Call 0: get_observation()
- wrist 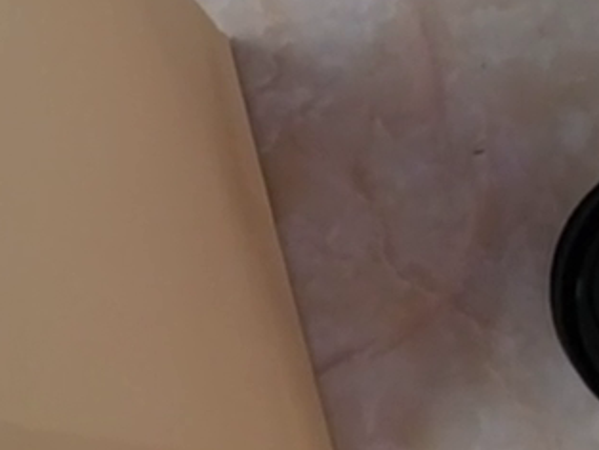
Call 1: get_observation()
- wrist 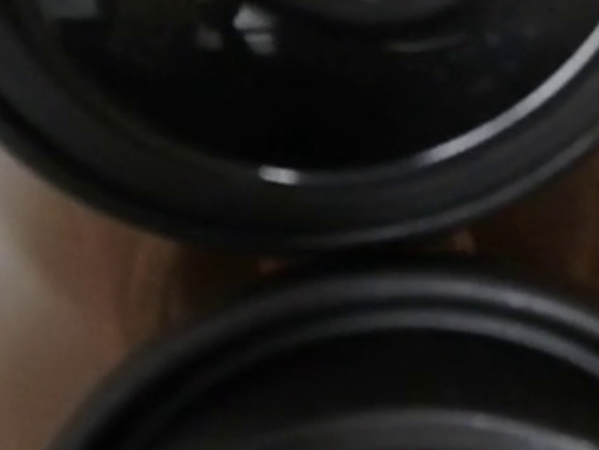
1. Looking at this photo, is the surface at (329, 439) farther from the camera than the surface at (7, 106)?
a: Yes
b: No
b
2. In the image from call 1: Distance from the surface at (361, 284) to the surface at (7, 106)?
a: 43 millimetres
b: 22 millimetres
a
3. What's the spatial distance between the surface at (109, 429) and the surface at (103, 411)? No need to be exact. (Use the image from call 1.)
2 millimetres
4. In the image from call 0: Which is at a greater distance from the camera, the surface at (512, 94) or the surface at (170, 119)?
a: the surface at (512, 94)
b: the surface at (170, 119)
a
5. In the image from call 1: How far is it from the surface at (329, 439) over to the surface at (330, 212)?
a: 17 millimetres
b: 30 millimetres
b
